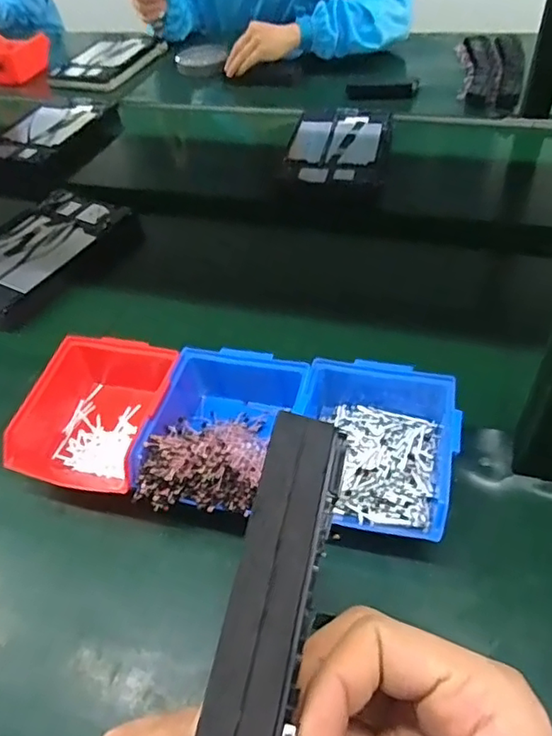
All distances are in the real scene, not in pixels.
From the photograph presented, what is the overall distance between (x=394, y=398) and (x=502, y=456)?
0.336 feet

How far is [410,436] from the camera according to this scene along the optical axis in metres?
0.49

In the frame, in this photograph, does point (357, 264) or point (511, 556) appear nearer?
point (511, 556)

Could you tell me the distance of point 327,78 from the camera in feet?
3.74

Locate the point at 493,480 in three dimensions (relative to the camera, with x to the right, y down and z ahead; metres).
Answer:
(0.182, 0.094, 0.471)

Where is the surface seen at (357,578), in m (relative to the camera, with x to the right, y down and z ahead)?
(0.061, 0.158, 0.424)

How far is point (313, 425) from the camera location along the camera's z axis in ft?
0.65

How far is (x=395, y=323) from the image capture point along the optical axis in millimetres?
822

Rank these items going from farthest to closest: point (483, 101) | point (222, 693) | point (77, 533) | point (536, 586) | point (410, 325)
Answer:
point (483, 101) → point (410, 325) → point (77, 533) → point (536, 586) → point (222, 693)

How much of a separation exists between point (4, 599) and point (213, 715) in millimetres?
356

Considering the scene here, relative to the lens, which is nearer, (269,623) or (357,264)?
(269,623)

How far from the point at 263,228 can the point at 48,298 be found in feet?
1.07

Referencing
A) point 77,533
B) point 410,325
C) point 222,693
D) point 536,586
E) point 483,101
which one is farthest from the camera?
point 483,101

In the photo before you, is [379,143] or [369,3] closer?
[379,143]

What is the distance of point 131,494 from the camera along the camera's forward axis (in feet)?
1.46

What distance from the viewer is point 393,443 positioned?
1.581 feet

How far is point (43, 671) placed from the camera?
1.325ft

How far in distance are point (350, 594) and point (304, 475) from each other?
0.874 ft

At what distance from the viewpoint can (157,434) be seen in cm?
46.4

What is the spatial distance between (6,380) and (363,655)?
1.632 feet

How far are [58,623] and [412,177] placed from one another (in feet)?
2.84

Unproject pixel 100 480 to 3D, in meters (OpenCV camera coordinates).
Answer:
(-0.154, 0.098, 0.494)

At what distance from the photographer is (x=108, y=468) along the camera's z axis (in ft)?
1.66
